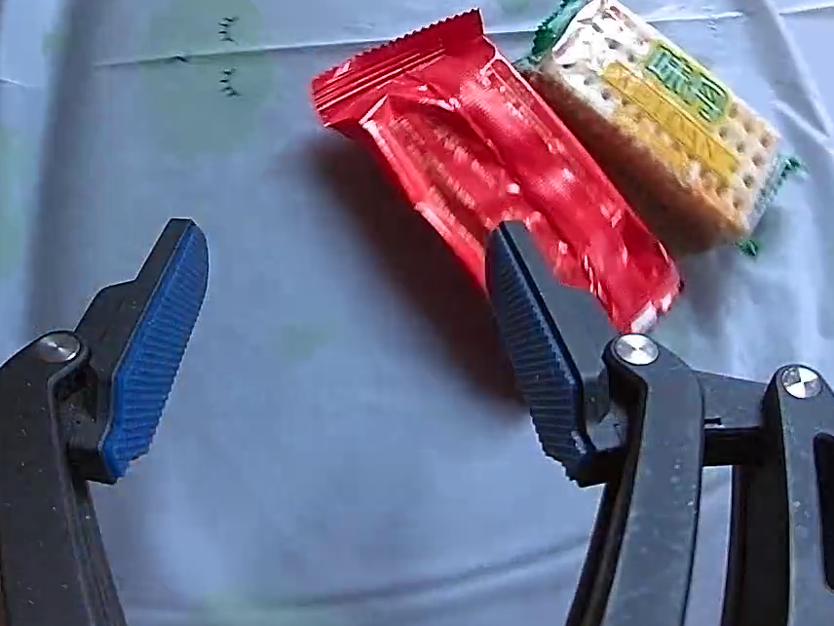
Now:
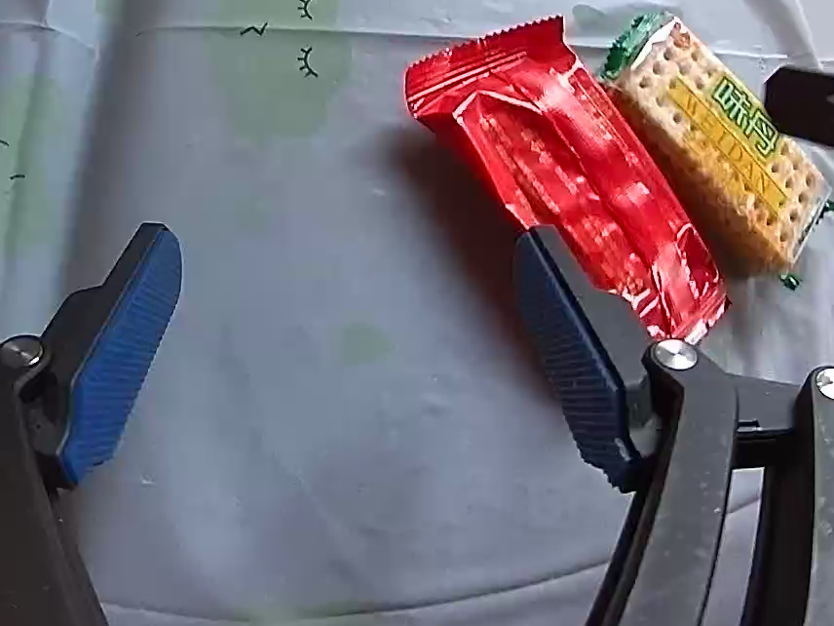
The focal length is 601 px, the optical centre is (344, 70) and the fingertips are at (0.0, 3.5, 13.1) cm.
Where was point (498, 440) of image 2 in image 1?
[437, 433]
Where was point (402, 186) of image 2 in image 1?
[324, 191]
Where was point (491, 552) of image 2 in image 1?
[440, 543]
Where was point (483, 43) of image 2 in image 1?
[395, 45]
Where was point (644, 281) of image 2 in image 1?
[578, 271]
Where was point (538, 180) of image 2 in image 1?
[452, 177]
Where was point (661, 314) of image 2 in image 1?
[603, 304]
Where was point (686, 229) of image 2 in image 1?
[621, 212]
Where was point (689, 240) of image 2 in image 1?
[625, 222]
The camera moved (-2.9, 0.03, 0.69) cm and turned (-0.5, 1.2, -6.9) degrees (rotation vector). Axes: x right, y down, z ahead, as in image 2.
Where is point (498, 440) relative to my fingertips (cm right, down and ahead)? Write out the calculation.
Same point in image 1: (437, 433)
Lens distortion: too large to triangulate
Depth ~ 12.8 cm
Right of the camera ~ 3.9 cm
Down from the camera ~ 9.4 cm
Offset = (right, down, depth) - fingertips = (3.9, 9.4, 12.8) - (0.0, 3.5, 13.1) = (3.9, 5.9, -0.3) cm
Between the fingers? no
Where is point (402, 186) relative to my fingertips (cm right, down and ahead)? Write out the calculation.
Same point in image 1: (324, 191)
Lens distortion: small
Without the rotation = (324, 191) rotated by (0.5, -1.2, 6.9) degrees = (297, 182)
Parallax in x = 297 - 402 = -105 px
Pixels from centre = 297 - 344 = -47 px
Depth = (focal length * move right - pixels from centre * move ahead) / parallax = (601 * (-2.9) - (-47) * 0.69) / (-105) = (-1742.9 - (-32.43)) / (-105) = -1710.47 / (-105) = 16.3 cm
Right of the camera = (x - centre x) * depth / focal length = (402 - 344) * 16.3 / 601 = 1.6 cm
Down from the camera = (y - centre y) * depth / focal length = (186 - 70) * 16.3 / 601 = 3.1 cm
Offset = (right, down, depth) - fingertips = (1.6, 3.1, 16.3) - (0.0, 3.5, 13.1) = (1.6, -0.4, 3.2) cm
Between the fingers? no
